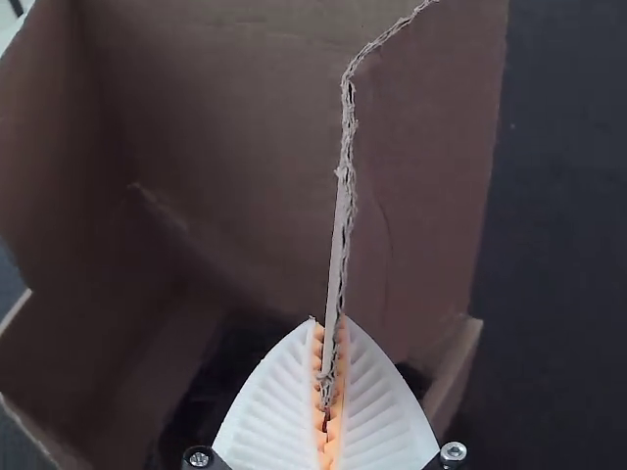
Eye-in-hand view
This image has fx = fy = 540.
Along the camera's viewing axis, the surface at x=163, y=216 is 269 millimetres out.
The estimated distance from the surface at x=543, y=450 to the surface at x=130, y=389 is 217 millimetres.
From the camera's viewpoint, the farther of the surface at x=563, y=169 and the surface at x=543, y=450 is the surface at x=563, y=169.
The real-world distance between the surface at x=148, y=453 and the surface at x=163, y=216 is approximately 125 millimetres.
